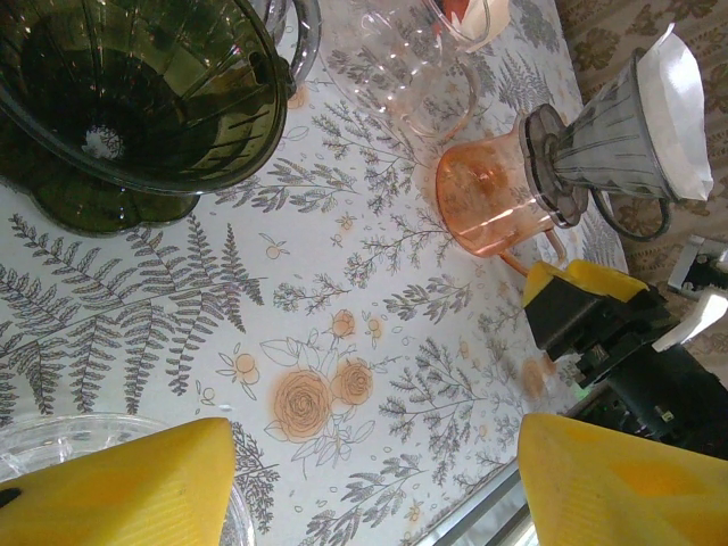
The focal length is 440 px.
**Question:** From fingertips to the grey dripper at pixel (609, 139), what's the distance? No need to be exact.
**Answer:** approx. 0.26 metres

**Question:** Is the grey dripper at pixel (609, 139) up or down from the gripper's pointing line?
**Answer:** up

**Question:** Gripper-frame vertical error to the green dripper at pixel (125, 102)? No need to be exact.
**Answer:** 0.05 metres up

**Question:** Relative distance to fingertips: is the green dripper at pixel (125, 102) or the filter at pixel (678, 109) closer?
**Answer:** the green dripper

